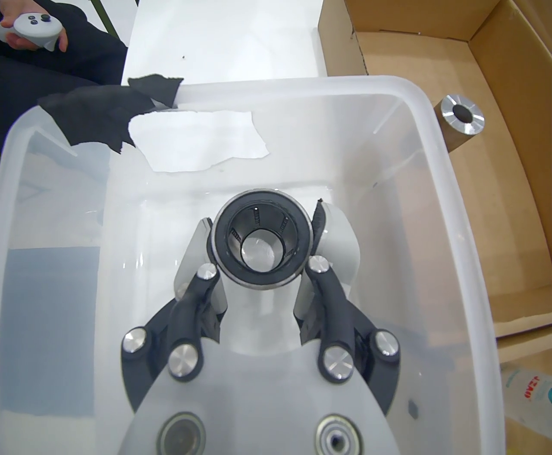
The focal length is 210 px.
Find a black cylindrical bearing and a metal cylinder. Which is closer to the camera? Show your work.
Black cylindrical bearing: pixel (263, 206), depth ~ 11.1 cm
Metal cylinder: pixel (460, 118), depth ~ 14.6 cm
Comparison: 11.1 < 14.6
Answer: black cylindrical bearing
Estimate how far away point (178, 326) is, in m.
0.066
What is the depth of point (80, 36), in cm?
33.4
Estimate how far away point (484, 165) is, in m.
0.188
